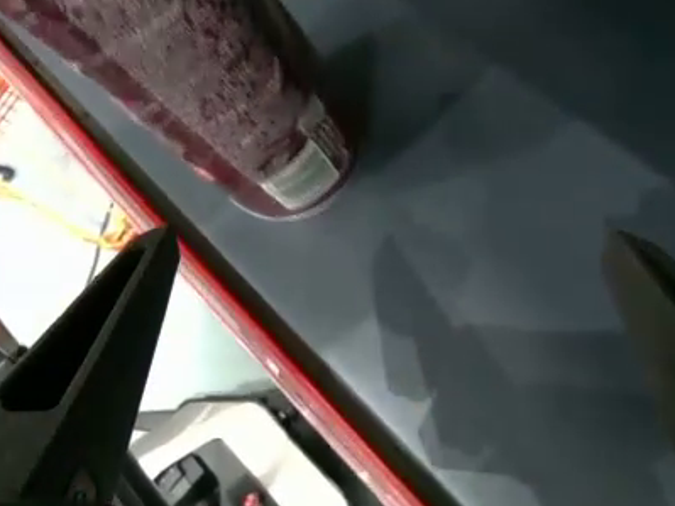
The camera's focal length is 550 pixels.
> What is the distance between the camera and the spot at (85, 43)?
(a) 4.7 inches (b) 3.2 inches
(a) 4.7 inches
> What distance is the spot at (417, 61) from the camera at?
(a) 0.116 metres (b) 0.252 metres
(b) 0.252 metres
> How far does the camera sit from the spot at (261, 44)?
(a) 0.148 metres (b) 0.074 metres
(a) 0.148 metres
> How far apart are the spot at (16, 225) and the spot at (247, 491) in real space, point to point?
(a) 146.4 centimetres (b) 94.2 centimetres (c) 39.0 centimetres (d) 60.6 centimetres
(b) 94.2 centimetres
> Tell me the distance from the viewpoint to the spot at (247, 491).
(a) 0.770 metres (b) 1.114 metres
(b) 1.114 metres
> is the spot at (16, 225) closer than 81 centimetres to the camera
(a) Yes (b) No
(b) No
